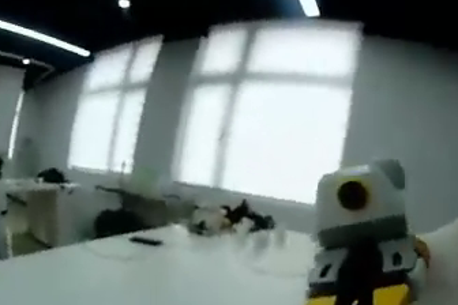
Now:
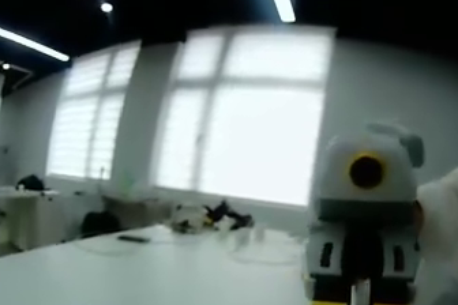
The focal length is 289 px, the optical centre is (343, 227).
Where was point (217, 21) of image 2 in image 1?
[239, 16]
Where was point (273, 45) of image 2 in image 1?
[297, 41]
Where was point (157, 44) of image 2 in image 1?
[179, 39]
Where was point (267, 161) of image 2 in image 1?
[292, 160]
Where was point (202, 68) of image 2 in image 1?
[225, 64]
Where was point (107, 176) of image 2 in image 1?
[128, 170]
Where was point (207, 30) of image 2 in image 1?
[230, 26]
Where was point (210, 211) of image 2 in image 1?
[229, 212]
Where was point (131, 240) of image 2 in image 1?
[144, 242]
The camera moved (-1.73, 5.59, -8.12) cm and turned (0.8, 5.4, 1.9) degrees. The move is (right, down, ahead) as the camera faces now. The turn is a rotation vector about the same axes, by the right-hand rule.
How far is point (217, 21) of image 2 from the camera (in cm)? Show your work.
In image 1: (239, 16)
Lens distortion: too large to triangulate
Estimated depth ≈ 227.2 cm
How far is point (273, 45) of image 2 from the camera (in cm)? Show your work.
In image 1: (297, 41)
Lens distortion: too large to triangulate
Estimated depth ≈ 233.6 cm
